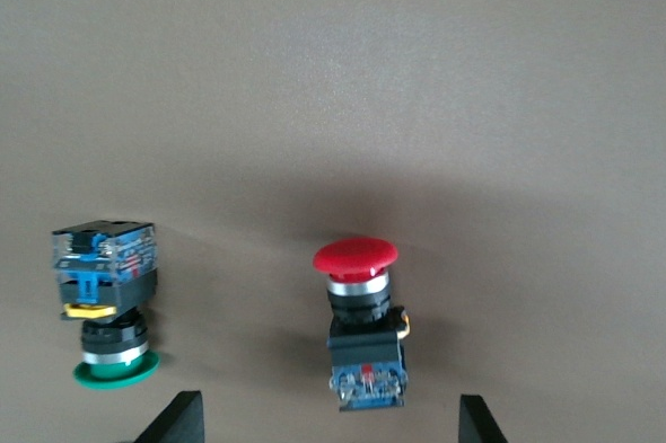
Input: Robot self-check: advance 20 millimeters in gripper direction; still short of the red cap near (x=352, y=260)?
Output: Yes.
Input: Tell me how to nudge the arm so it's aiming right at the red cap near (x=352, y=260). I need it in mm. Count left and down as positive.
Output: -6, -50
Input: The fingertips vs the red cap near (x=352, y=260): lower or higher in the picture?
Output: Lower.
